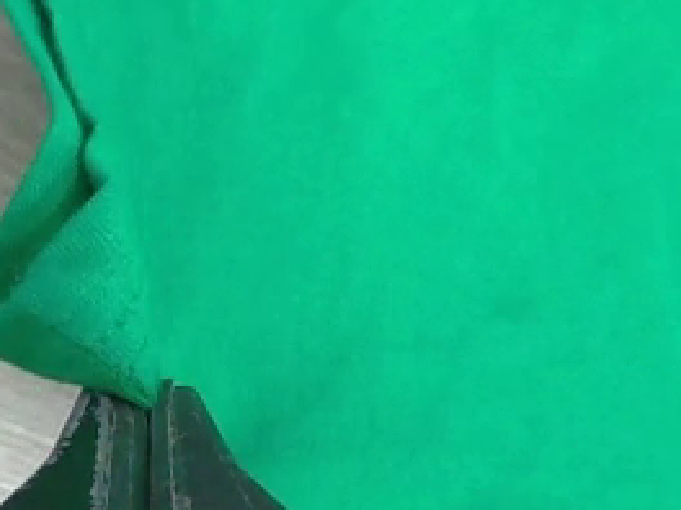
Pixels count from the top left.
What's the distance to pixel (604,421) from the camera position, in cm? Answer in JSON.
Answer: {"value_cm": 41.7}
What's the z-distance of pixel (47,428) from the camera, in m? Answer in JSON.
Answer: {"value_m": 0.289}
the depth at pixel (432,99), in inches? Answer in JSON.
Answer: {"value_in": 14.2}
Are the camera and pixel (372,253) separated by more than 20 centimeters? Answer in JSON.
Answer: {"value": true}
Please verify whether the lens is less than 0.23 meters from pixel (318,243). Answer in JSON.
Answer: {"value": false}
